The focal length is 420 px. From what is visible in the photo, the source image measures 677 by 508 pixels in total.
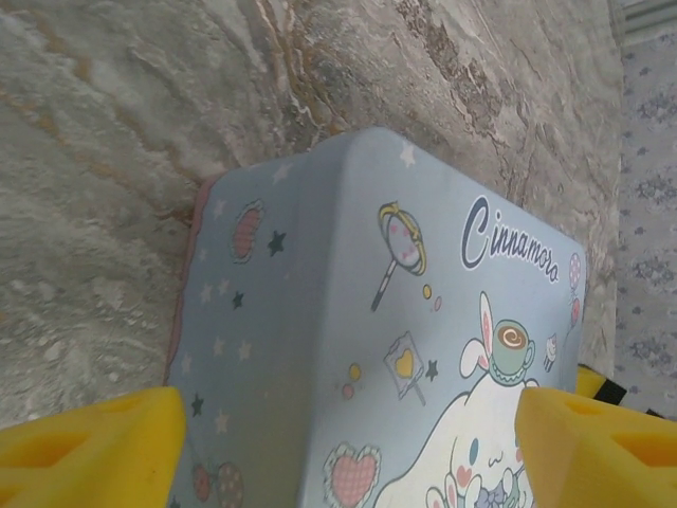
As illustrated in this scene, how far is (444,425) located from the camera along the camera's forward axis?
0.116m

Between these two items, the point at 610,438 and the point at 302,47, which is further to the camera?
the point at 302,47

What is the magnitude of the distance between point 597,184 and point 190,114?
489mm

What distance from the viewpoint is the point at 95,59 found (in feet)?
0.391

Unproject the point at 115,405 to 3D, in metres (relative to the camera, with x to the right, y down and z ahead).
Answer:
(-0.044, 0.029, 0.080)

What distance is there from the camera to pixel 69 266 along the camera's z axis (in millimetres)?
116

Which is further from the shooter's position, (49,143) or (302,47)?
(302,47)

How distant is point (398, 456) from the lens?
0.331ft

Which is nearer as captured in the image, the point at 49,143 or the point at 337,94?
the point at 49,143

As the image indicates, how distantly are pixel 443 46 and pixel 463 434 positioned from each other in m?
0.218

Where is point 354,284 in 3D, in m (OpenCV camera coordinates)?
(0.002, 0.006, 0.088)

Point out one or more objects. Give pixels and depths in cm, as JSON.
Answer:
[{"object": "tin", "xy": [423, 318], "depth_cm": 10.6}]

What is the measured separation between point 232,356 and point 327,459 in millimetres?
36

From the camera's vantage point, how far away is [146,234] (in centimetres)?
13.1

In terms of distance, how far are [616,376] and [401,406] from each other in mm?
666

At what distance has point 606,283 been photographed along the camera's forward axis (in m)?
0.520

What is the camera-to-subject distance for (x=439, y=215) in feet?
0.360

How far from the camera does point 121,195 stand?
0.125 meters
